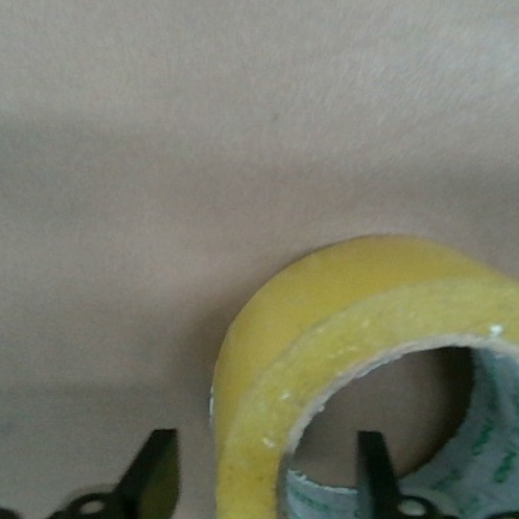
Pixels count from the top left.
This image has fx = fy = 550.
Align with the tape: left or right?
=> Should be right.
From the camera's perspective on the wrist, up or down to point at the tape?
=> In the picture, up.
